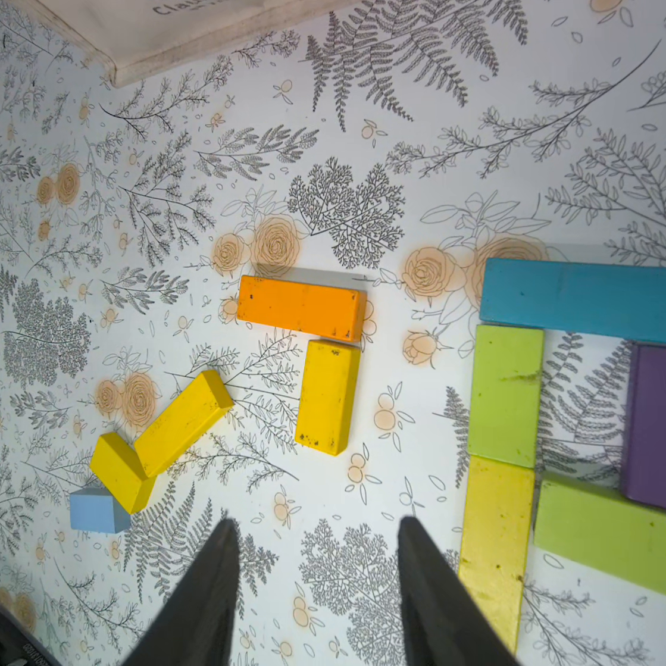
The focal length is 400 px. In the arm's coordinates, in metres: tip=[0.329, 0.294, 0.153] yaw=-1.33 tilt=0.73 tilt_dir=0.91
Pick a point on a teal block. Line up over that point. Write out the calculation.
Teal block: at (603, 310)
Where the gripper would land: (439, 433)
Gap right in the picture ≈ 0.074 m
Gap up in the picture ≈ 0.058 m
Picture right, in the arm's axes = (cos(yaw), sin(yaw)) = (cos(-1.33), sin(-1.33)) = (0.238, -0.971)
Picture up, in the arm's axes = (-sin(yaw), cos(yaw)) = (0.971, 0.238)
Move = gap right × picture right + gap up × picture up = 0.074 × (0.238, -0.971) + 0.058 × (0.971, 0.238) = (0.074, -0.058) m
Target = tip + move = (0.329, 0.294) + (0.074, -0.058) = (0.403, 0.236) m
Distance to move = √(0.074² + (-0.058)²) = 0.094 m
Lined up already (within 0.02 m)? 0.094 ≥ 0.02, so no
